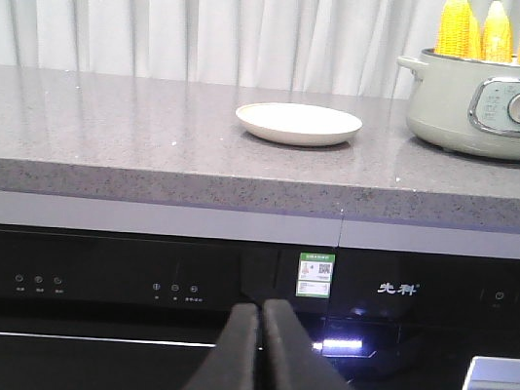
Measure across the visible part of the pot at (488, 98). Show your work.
True span ~ 12.4 cm
Opposite edges: (483, 155), (492, 62)
Span in pixels = sqrt((492 - 483)**2 + (155 - 62)**2) = 93 px
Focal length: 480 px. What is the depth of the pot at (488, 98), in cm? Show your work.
Distance from the camera = focal length * true span / span in pixels = 480 * 12.4 / 93 = 64.0 cm
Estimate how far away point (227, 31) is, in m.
1.10
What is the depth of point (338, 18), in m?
1.10
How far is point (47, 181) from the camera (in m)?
0.57
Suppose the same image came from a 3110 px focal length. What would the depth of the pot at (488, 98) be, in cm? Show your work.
Distance from the camera = focal length * true span / span in pixels = 3110 * 12.4 / 93 = 414.7 cm
